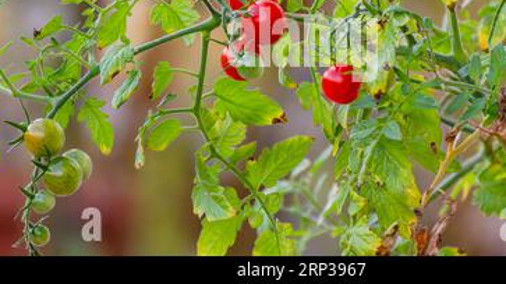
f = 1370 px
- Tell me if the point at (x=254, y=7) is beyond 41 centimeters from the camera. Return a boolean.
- true
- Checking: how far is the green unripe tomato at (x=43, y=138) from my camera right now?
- The green unripe tomato at (x=43, y=138) sits 69.0 centimeters from the camera.
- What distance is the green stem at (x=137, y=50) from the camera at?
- From where the picture was taken, the green stem at (x=137, y=50) is about 68.3 centimeters away.
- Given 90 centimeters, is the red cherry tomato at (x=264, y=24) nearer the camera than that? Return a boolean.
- true
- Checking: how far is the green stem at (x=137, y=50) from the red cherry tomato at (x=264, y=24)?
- Measured point to point, the green stem at (x=137, y=50) and the red cherry tomato at (x=264, y=24) are 6.5 centimeters apart.
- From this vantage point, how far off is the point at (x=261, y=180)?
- Judging by eye, the point at (x=261, y=180) is 75.9 centimeters from the camera.
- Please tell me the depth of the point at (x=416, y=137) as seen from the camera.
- The image puts the point at (x=416, y=137) at a depth of 72.4 centimeters.
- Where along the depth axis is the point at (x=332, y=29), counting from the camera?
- Measured from the camera, the point at (x=332, y=29) is 68.2 centimeters away.
